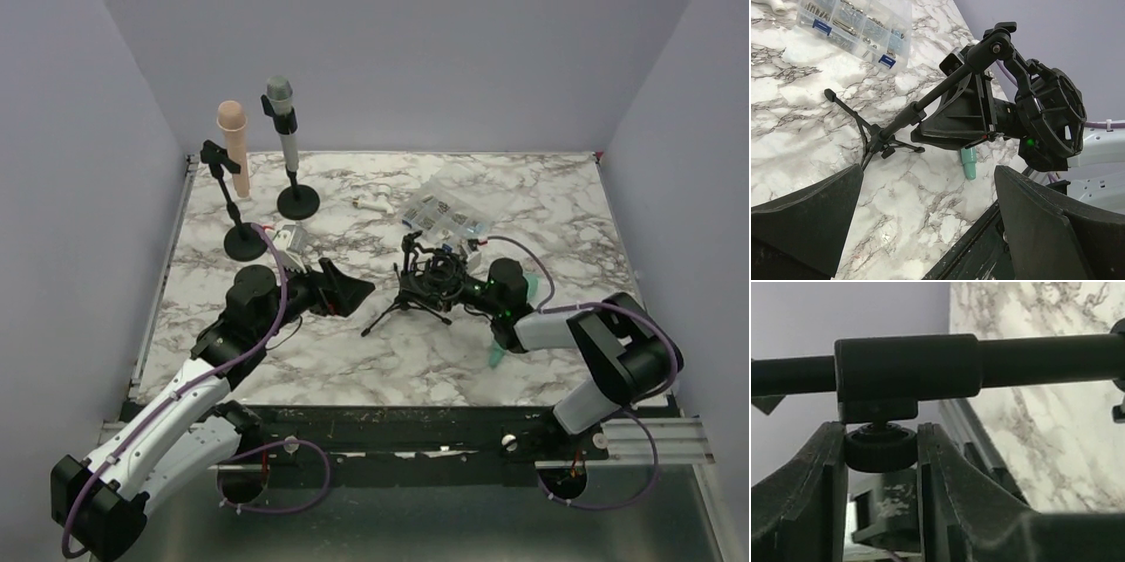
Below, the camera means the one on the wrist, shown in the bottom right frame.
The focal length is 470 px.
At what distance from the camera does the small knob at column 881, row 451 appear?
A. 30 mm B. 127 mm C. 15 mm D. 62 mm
B
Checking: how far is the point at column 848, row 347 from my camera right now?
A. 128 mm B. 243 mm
A
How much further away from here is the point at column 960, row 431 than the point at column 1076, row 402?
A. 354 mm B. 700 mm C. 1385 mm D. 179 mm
A
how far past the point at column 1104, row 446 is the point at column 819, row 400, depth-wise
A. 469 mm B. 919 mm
A
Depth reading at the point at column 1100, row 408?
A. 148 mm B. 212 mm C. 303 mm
C
